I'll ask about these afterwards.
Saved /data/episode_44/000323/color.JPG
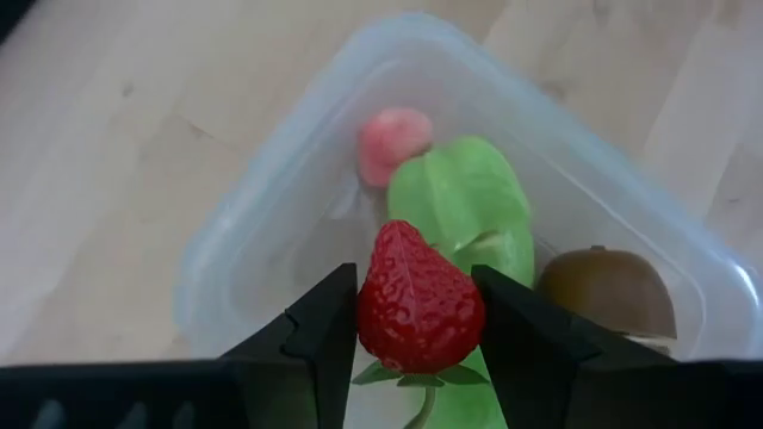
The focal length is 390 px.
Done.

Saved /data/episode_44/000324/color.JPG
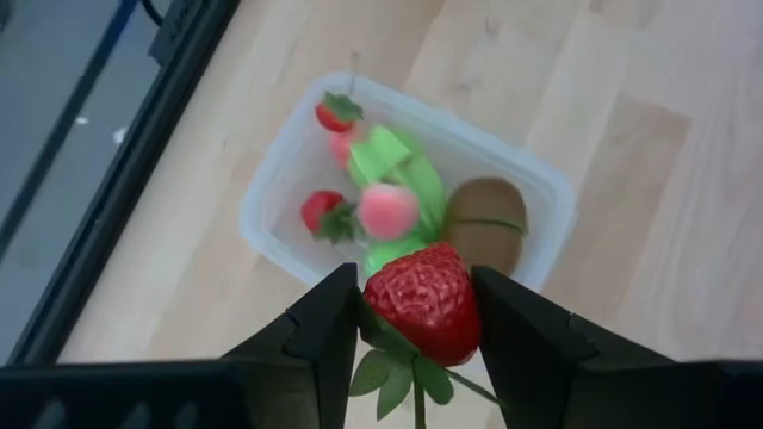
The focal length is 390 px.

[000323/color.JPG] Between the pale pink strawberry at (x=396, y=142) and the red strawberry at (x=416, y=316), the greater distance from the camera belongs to the pale pink strawberry.
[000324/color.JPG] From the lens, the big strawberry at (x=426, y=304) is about 3.5 inches away.
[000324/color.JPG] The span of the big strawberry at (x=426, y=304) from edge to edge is 1.1 inches.
